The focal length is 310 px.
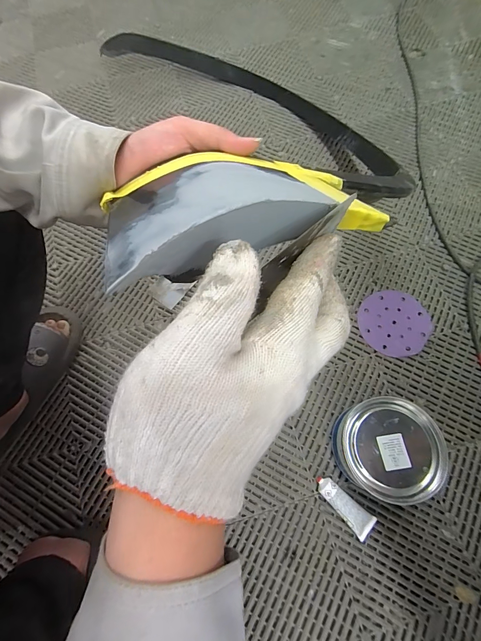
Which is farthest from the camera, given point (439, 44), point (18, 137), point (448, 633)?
point (439, 44)

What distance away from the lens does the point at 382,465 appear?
46.9 cm

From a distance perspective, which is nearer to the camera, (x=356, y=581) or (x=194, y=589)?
(x=194, y=589)

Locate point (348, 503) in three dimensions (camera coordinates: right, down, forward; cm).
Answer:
(17.6, 30.0, 51.0)

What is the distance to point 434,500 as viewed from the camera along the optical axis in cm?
51.5

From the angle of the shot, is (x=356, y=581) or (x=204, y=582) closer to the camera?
(x=204, y=582)

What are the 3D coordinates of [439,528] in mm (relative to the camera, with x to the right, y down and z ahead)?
(320, 334, 500)

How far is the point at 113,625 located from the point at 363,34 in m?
1.160

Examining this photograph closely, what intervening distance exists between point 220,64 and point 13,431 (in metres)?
0.946

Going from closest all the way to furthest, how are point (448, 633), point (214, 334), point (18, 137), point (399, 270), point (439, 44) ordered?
point (214, 334)
point (18, 137)
point (448, 633)
point (399, 270)
point (439, 44)

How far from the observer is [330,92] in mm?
783

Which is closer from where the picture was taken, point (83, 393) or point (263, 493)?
point (263, 493)

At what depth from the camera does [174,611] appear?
4.59 inches

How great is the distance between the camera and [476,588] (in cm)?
46.5

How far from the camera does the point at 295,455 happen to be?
558 mm

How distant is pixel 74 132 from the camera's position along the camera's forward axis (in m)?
0.239

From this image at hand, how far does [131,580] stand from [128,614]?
0.035 feet

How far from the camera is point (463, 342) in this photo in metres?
0.594

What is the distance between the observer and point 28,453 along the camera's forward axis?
1.836 feet

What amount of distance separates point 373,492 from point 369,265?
43.1 cm

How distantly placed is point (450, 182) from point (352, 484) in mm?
678

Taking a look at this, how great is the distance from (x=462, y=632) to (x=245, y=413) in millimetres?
614

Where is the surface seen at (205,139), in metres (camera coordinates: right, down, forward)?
(-0.028, -0.145, 0.249)
